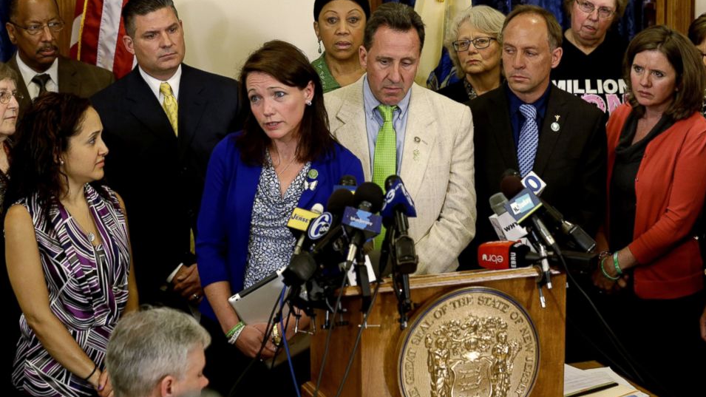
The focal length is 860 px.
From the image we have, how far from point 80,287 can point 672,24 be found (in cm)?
396

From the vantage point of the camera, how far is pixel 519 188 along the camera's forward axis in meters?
2.12

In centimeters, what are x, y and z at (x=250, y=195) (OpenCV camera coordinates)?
(-33, -1, 278)

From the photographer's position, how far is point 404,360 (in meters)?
2.05

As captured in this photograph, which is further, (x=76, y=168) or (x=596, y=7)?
(x=596, y=7)

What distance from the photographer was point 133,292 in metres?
3.08

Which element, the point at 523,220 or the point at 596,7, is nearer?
the point at 523,220

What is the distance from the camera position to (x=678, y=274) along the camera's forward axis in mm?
3393

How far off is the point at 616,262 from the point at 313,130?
1349mm

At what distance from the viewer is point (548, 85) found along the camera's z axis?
11.0ft

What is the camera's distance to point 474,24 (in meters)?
3.97

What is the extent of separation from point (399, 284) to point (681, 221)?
1.73 metres

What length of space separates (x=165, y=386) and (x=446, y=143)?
1.50m

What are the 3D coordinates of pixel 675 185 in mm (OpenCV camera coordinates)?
(1237, -48, 3314)

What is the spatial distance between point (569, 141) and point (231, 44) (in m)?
2.14

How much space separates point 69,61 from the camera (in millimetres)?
4031

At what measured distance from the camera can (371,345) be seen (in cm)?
204

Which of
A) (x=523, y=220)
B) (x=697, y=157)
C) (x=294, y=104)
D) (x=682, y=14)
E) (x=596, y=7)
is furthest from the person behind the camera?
(x=682, y=14)

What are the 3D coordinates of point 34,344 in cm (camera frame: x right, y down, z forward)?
(-103, 47, 280)

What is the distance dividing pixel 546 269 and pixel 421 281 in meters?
0.31

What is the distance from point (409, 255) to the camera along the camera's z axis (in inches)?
73.8

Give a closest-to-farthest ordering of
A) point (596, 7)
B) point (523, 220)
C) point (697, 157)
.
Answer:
point (523, 220) → point (697, 157) → point (596, 7)

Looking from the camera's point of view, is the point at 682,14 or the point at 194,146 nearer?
the point at 194,146
